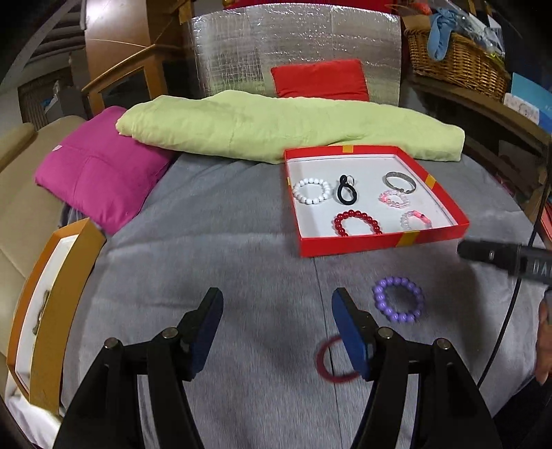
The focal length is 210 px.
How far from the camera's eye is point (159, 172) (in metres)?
0.42

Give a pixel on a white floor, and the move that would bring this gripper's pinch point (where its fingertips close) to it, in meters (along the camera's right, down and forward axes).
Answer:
(359, 178), offset (0.150, -0.139, 0.217)

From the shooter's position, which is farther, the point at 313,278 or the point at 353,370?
the point at 313,278

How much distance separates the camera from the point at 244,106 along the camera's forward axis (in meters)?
0.48

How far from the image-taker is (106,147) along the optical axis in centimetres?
33.5

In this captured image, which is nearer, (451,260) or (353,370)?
(353,370)

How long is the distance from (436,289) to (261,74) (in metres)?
1.01

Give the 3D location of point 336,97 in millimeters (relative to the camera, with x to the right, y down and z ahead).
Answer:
(254, -575, 712)

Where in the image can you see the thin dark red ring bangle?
(332, 363)

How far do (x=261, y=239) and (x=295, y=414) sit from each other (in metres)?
0.21

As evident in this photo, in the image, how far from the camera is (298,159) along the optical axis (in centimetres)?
41.6

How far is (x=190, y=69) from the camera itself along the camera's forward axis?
0.69m

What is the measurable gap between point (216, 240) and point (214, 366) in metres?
0.17

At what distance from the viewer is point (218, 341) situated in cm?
18.1

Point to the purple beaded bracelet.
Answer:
[398,299]

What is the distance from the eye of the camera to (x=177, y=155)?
0.46 meters

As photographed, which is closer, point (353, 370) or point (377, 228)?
point (353, 370)

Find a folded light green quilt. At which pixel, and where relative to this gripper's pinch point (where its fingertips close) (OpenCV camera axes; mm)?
(276, 128), offset (1, -255, 258)

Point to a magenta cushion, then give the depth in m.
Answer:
(99, 169), 0.316 m

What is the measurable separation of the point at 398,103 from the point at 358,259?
3.301ft

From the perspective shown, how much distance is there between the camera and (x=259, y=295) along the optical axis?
0.706 feet

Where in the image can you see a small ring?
[346, 190]

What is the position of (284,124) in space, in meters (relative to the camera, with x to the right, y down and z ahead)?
(0.018, -0.232, 0.394)
